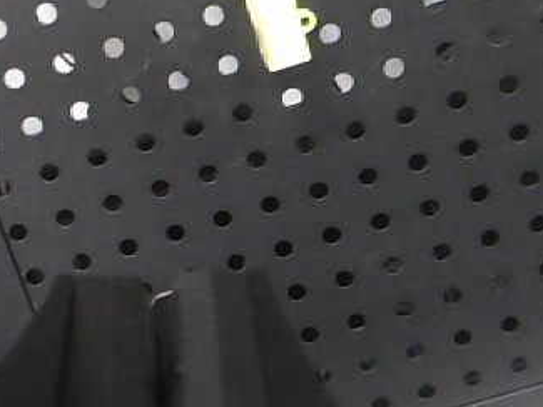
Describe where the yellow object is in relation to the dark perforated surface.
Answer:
The yellow object is on the dark perforated surface.
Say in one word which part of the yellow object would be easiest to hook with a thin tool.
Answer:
Loop
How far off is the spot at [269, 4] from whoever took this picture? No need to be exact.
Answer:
I'd say 228 mm.
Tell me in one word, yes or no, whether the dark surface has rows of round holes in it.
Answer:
Yes
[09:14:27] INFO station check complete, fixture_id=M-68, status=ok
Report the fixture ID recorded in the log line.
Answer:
M-68
